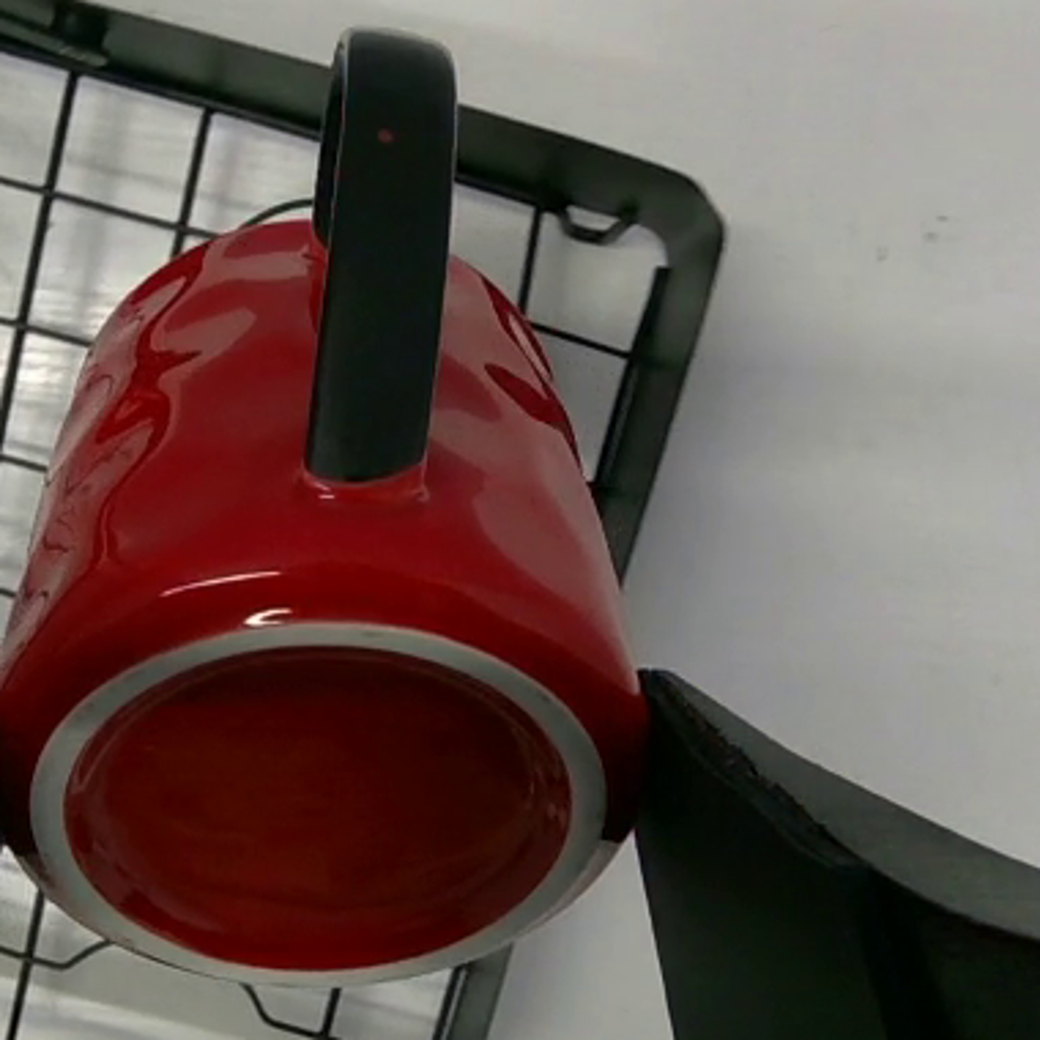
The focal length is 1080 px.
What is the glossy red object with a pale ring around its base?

It is a red mug with a black handle.

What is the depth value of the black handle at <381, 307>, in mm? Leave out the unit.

113

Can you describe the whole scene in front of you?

A glossy red mug with a black handle is tilted so that its base faces the camera. Behind it is a black wire rack against a plain whitish surface. A dark gripper finger reaches in from the lower right and sits against the mug's side.

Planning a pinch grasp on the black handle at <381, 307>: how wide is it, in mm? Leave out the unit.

13

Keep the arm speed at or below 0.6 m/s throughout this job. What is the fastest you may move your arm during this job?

I may move my arm at up to 0.6 m/s.

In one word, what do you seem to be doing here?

Grasping

